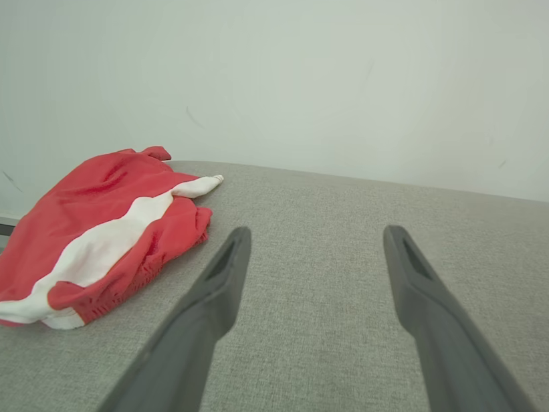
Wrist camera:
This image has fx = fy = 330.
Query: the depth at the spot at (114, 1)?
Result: about 591 millimetres
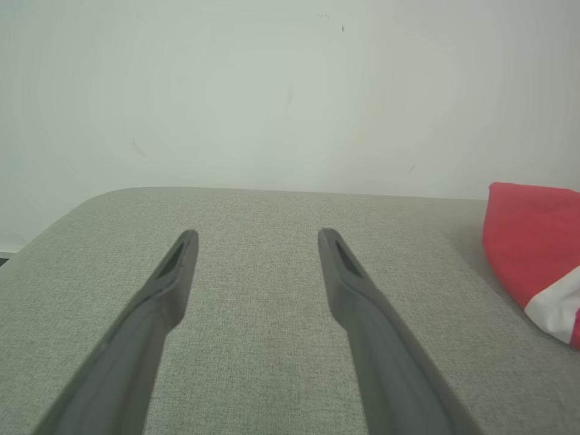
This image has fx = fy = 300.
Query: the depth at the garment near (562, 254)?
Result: about 263 millimetres
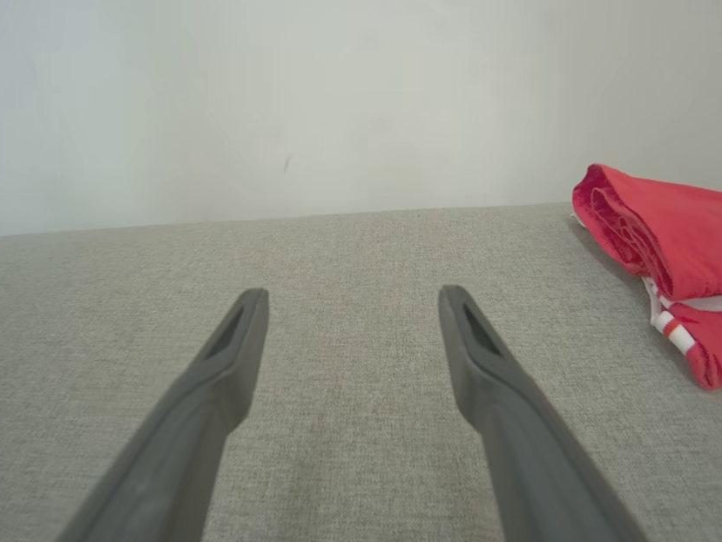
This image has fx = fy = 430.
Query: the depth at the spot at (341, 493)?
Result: about 144 millimetres
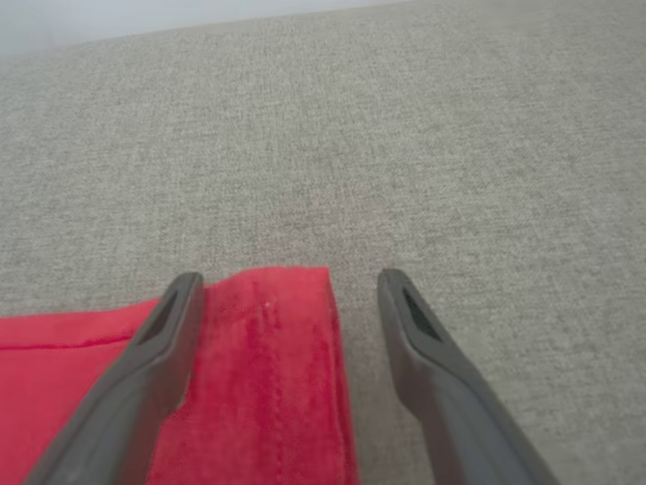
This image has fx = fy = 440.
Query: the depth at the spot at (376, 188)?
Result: about 136 millimetres
